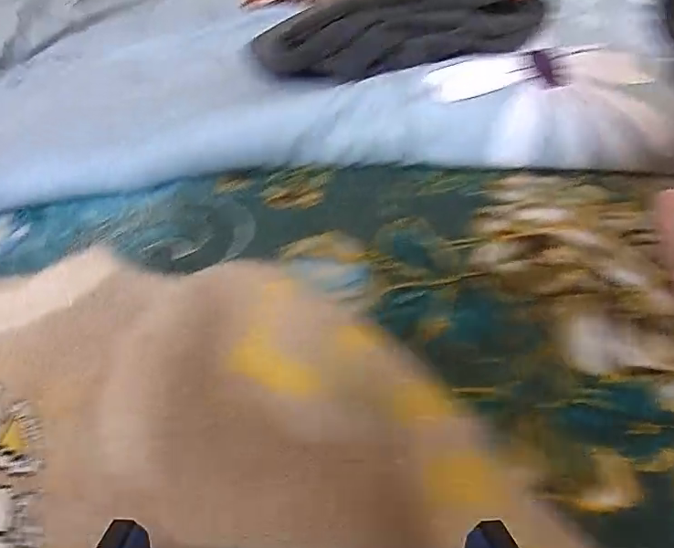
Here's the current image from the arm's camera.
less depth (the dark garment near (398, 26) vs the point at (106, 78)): The dark garment near (398, 26).
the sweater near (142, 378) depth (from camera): 226 mm.
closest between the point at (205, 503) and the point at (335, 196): The point at (205, 503).
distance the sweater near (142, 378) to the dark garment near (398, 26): 321 mm.
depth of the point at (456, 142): 384 mm.
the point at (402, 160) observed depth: 398 mm.
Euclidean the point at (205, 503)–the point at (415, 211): 233 mm.
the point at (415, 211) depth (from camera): 361 mm.
